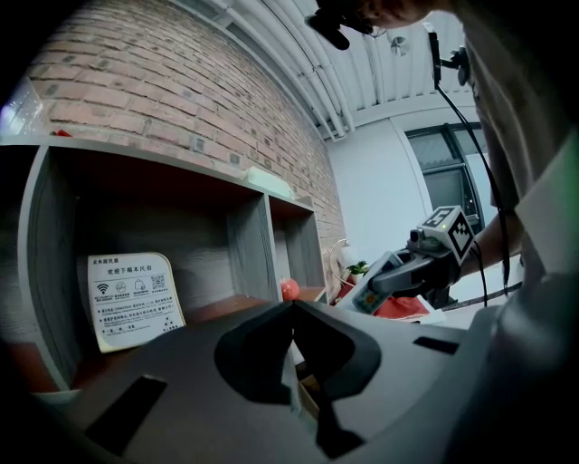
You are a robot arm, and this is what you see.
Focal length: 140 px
Q1. Depth-wise, which is further back, pixel column 276, row 185 or pixel column 374, row 144? Format: JSON
A1. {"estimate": "pixel column 374, row 144"}

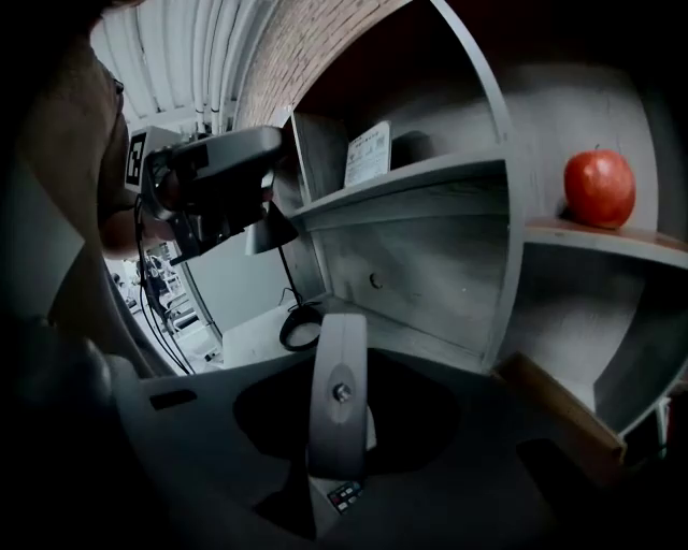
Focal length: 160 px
Q2. Depth-wise, which is further back, pixel column 470, row 208 or pixel column 372, row 330? Format: JSON
A2. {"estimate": "pixel column 372, row 330"}

